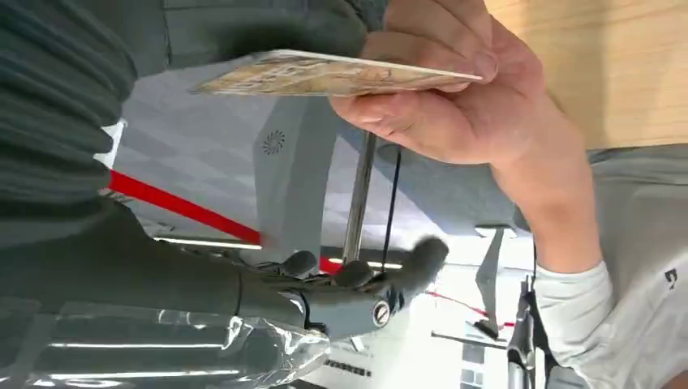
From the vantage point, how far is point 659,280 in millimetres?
536

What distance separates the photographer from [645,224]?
57.3 centimetres

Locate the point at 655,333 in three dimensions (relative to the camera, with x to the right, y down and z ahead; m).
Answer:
(0.482, 0.212, 0.539)

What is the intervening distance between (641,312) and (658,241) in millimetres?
117

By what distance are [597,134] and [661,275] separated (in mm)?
300

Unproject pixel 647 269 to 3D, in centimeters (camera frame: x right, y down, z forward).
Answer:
(47.4, 11.3, 54.4)

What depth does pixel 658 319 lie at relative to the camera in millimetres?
541

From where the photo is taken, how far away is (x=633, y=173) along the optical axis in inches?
24.14

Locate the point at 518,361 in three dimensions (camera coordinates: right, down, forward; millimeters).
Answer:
(757, 717, 1519)

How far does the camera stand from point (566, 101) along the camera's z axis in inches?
14.43

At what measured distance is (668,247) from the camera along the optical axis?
542 millimetres

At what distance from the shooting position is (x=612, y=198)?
24.61 inches

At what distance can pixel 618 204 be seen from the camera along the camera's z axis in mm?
614

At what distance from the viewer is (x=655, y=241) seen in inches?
21.83
